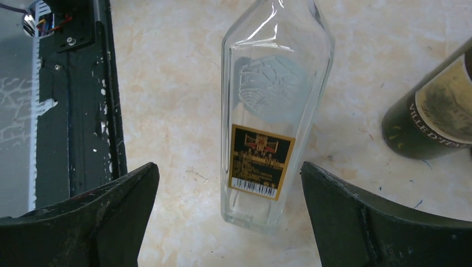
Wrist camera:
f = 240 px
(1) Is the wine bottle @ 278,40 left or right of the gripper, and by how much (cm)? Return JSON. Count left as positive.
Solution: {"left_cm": -2.7}
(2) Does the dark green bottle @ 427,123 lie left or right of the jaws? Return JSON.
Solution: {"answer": "right"}
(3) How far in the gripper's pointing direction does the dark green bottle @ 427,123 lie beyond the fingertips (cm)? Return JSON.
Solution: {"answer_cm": 5.9}
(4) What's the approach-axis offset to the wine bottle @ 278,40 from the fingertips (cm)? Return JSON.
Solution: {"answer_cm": 4.4}
